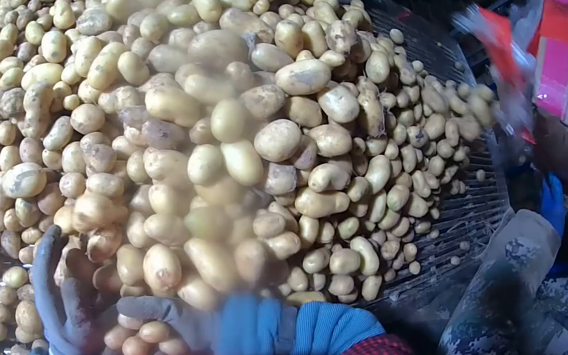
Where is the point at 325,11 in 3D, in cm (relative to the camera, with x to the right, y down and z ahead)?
(8.3, -28.7, 44.3)

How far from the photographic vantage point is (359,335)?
1.040 feet

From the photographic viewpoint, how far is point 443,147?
1.998 ft

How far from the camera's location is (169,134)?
0.319 meters

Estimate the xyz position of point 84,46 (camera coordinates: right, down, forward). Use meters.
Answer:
(-0.266, -0.195, 0.304)

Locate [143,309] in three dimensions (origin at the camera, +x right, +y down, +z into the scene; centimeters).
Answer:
(-15.0, 14.3, 26.4)

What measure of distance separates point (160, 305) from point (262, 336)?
5.00 inches

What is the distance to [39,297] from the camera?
0.208m

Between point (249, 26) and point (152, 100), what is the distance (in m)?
0.183

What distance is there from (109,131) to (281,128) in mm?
245

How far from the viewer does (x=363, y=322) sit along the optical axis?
1.086 ft

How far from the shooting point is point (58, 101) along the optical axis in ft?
1.035

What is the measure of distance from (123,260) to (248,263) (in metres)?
0.151

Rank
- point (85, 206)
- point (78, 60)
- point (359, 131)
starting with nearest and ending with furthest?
1. point (85, 206)
2. point (78, 60)
3. point (359, 131)

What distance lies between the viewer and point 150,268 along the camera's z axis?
283mm

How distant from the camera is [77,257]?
0.294 meters

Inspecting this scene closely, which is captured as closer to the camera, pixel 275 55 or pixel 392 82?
pixel 275 55

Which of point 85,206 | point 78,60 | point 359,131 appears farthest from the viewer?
point 359,131

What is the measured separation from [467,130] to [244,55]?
20.85 inches

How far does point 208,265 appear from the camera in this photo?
317mm

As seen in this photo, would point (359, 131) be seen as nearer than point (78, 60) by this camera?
No

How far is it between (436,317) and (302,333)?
1.159ft
